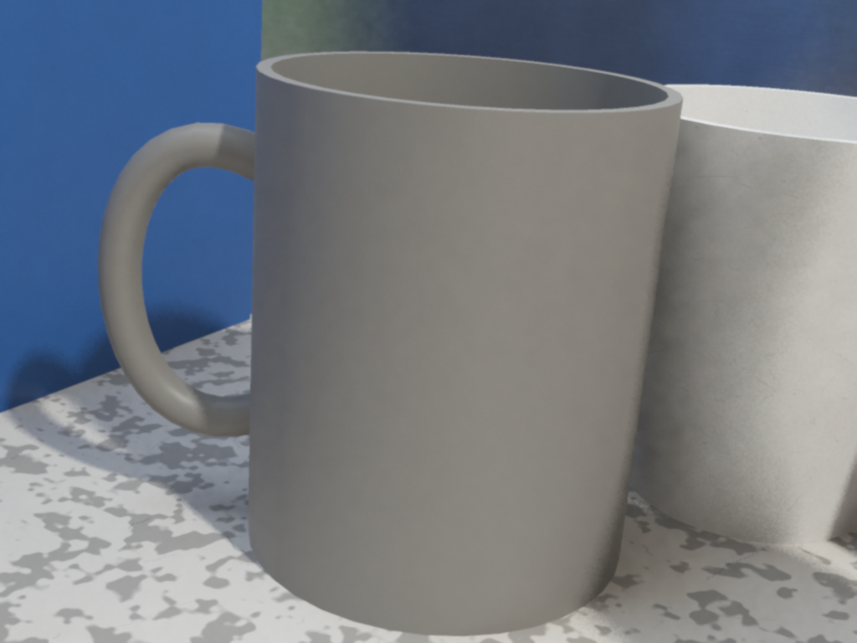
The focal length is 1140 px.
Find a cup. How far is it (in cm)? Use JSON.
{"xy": [756, 321], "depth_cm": 26.2}
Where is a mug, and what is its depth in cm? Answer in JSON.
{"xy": [427, 326], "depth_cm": 21.7}
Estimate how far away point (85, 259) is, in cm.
34.3
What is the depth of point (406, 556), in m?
0.234
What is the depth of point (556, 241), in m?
0.215
